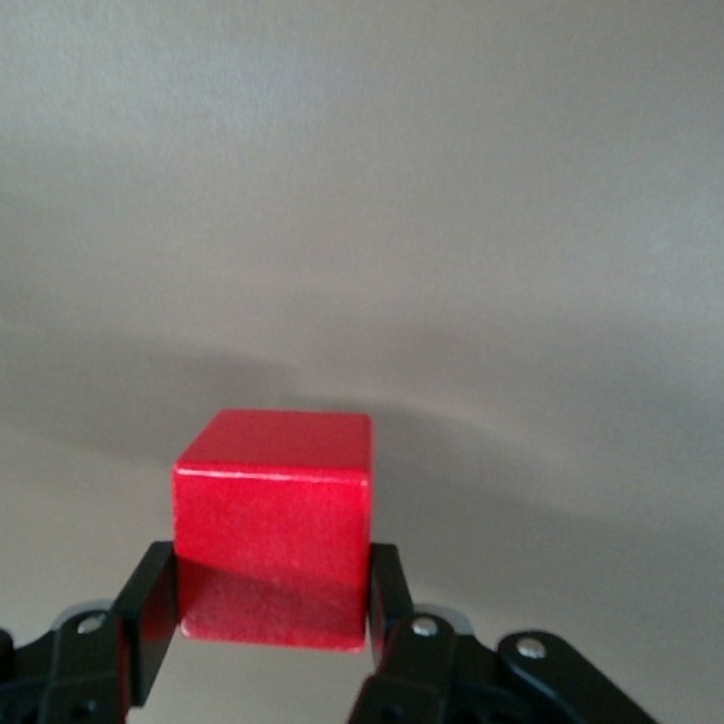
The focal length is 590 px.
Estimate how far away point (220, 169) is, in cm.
22.9
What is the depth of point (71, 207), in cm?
23.8
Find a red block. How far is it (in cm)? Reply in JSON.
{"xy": [273, 521], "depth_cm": 14.6}
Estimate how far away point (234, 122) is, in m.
0.224
